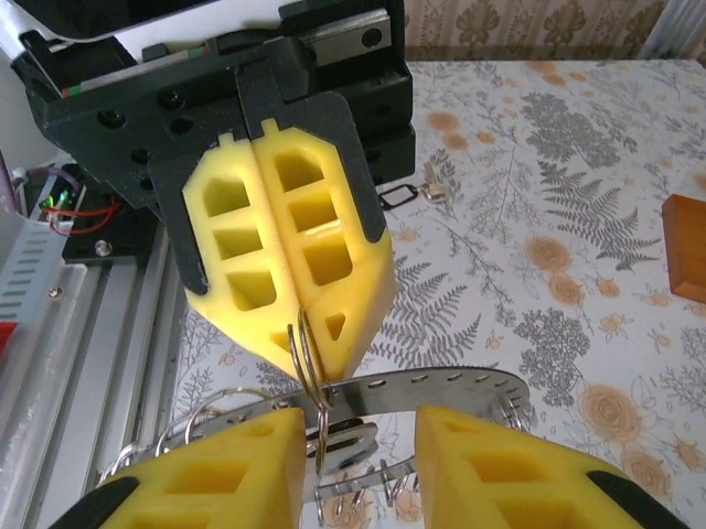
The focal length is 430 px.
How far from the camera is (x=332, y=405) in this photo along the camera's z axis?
4.00 inches

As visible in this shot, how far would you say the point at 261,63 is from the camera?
11.1 centimetres

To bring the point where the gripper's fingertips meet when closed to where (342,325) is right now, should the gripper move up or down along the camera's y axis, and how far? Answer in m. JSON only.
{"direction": "up", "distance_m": 0.021}

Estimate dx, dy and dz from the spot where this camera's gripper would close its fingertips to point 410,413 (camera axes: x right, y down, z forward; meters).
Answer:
(0.037, 0.069, 0.208)

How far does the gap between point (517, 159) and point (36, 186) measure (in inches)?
19.81

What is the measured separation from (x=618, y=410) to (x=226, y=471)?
0.325 metres

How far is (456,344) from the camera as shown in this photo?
33.6cm

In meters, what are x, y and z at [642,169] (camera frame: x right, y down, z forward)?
(0.323, -0.107, 0.481)

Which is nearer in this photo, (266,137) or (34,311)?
(266,137)

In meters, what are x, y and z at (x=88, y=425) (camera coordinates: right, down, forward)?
(-0.180, 0.109, 0.287)

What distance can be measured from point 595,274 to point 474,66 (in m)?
0.368

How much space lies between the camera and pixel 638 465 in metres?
0.286

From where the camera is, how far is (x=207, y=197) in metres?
0.106

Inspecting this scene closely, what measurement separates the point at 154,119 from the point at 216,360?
238mm

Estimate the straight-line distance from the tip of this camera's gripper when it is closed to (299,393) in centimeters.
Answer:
1.6

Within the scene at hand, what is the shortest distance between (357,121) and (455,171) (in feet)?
1.130

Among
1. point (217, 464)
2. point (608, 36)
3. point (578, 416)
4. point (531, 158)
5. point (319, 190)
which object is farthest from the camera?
point (608, 36)

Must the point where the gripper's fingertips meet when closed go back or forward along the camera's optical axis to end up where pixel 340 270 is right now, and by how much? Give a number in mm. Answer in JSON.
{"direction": "forward", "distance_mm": 18}

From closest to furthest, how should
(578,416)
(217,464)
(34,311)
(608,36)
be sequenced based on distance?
(217,464), (578,416), (34,311), (608,36)

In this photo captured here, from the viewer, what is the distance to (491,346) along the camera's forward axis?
0.336 m

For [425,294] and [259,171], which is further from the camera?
[425,294]

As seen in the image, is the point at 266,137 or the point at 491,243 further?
the point at 491,243

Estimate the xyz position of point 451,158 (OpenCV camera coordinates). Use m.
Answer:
(0.106, -0.118, 0.477)

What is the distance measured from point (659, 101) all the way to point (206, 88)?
66.3cm

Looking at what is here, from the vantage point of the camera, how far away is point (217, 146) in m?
0.109

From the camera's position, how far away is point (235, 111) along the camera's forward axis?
0.372 feet

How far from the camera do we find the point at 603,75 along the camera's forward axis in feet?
2.000
